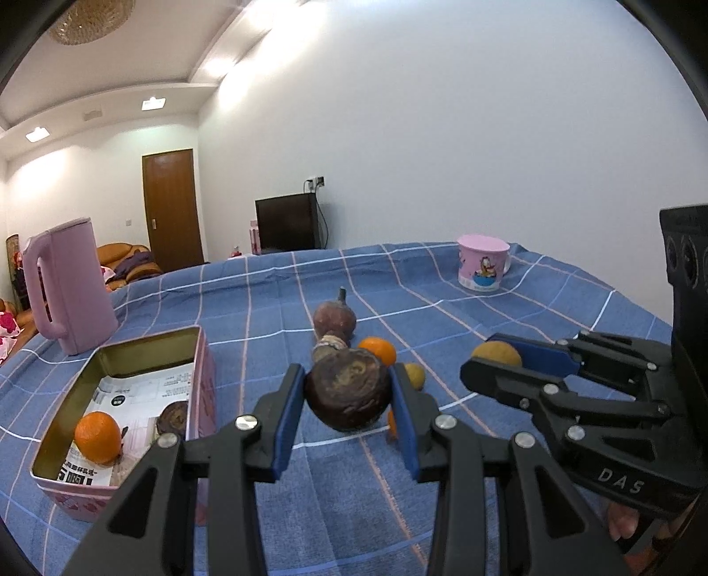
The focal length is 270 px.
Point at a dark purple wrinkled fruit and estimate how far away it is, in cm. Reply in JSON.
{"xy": [348, 387], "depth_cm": 10.5}
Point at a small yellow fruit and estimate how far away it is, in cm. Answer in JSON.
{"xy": [495, 351], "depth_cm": 12.7}
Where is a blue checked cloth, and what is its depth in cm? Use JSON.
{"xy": [345, 511], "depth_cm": 12.3}
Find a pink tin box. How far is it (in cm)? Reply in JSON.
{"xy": [175, 348], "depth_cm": 25.7}
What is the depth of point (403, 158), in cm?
120.8
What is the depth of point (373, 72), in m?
1.106
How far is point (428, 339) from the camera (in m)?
0.302
